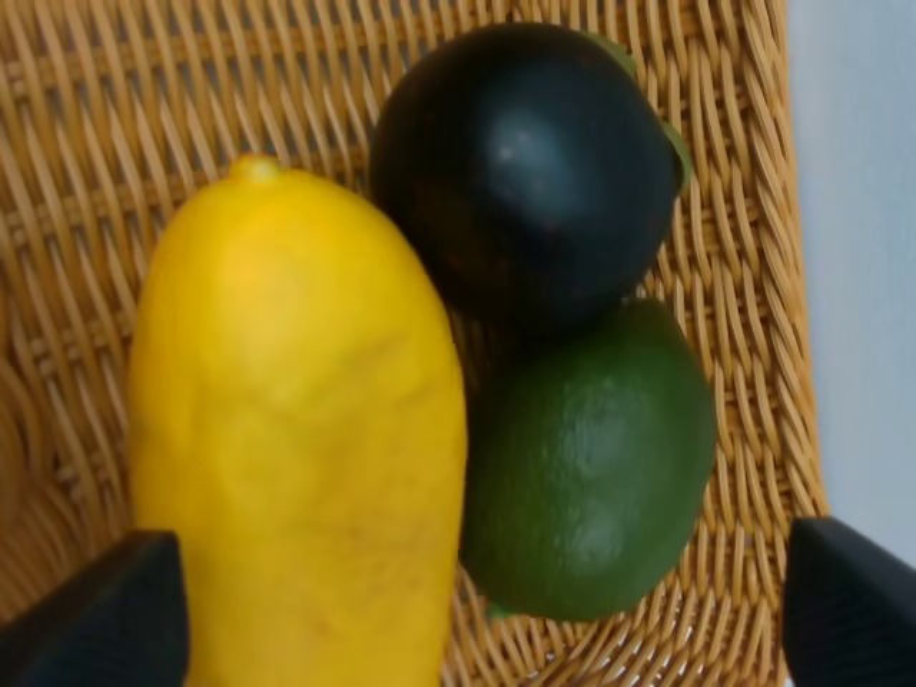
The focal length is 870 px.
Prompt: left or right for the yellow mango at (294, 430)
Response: Left

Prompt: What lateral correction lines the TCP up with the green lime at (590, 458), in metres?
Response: 0.025 metres right

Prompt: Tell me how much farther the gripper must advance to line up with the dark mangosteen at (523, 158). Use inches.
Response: 1.9 inches

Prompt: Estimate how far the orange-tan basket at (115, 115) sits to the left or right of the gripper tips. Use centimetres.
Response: 6.5 centimetres left

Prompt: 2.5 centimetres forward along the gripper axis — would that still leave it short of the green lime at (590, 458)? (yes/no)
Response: Yes

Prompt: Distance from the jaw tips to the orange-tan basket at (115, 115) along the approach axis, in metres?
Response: 0.071 metres

